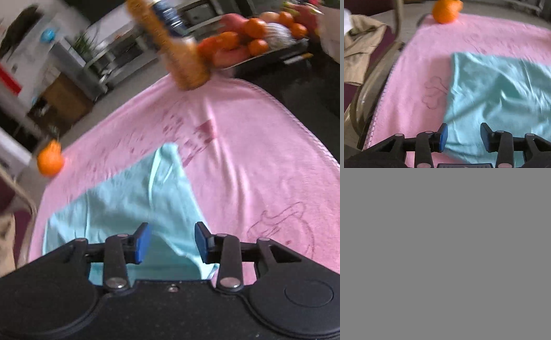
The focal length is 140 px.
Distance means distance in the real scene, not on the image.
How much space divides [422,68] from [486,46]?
0.631 feet

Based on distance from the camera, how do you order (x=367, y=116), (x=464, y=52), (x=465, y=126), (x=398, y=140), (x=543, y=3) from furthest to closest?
(x=543, y=3) → (x=464, y=52) → (x=367, y=116) → (x=465, y=126) → (x=398, y=140)

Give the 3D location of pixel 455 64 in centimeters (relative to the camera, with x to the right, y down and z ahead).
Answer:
(1.7, -4.0, 28.8)

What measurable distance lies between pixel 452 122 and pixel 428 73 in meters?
0.133

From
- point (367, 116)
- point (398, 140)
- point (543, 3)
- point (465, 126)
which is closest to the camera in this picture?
point (398, 140)

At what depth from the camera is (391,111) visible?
232 millimetres

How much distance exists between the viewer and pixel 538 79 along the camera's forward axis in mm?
277

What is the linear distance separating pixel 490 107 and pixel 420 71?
0.167 metres

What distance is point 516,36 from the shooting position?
1.408 feet

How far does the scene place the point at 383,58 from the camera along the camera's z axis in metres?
0.313

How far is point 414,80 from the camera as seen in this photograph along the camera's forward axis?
11.12 inches

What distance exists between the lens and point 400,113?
0.230 m

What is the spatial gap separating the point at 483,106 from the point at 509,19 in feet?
5.763

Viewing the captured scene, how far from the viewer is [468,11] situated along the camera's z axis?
162.8 centimetres

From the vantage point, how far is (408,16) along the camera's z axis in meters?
1.531

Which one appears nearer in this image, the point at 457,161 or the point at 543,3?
the point at 457,161

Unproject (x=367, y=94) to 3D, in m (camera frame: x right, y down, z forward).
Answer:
(-0.169, 0.018, 0.254)

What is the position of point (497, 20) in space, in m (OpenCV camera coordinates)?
(0.204, -0.273, 0.515)

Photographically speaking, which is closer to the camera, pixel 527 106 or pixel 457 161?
pixel 457 161

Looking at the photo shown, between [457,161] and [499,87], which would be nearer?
[457,161]

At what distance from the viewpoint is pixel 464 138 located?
0.615ft

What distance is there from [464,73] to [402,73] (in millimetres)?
137

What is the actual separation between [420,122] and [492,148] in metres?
0.149
